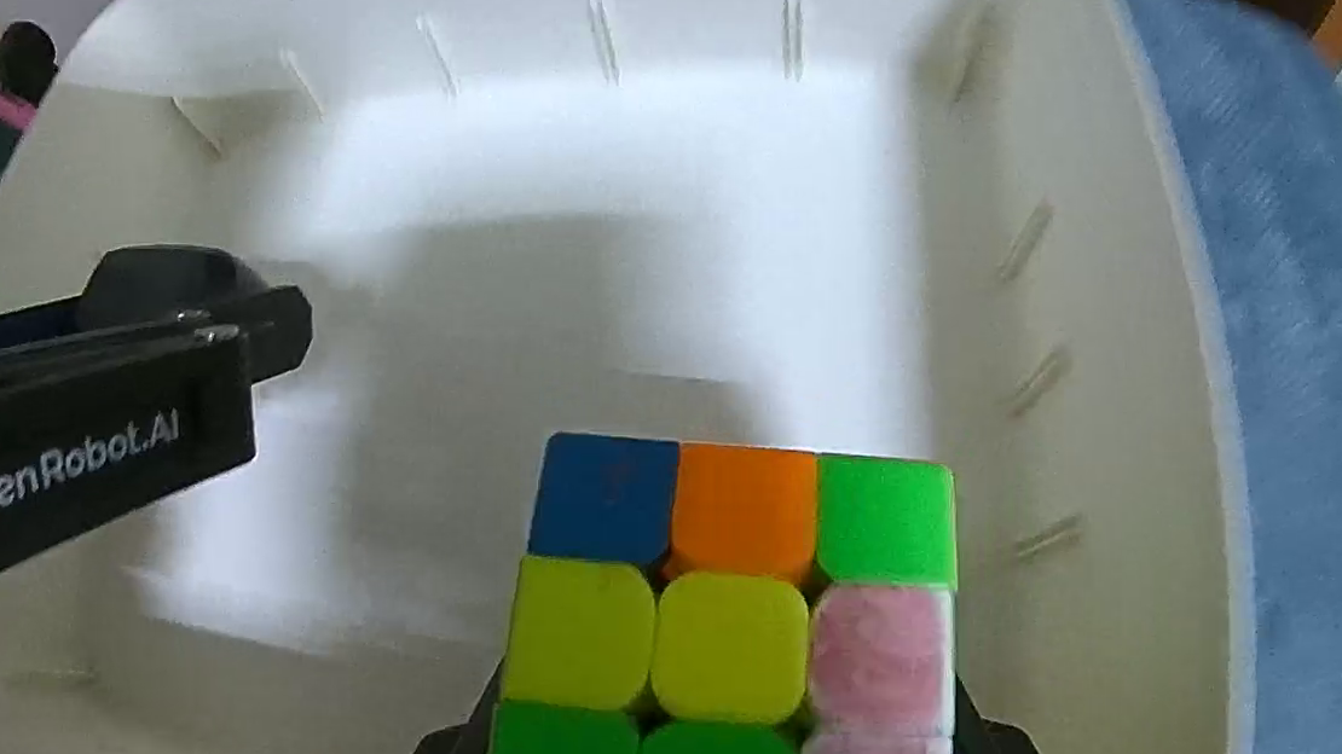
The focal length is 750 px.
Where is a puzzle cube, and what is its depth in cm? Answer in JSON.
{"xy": [728, 659], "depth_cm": 8.1}
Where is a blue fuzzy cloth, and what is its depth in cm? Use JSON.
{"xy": [1320, 399], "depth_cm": 17.1}
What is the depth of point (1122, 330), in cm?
11.8
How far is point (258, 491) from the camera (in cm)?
18.6
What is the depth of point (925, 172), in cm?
19.8
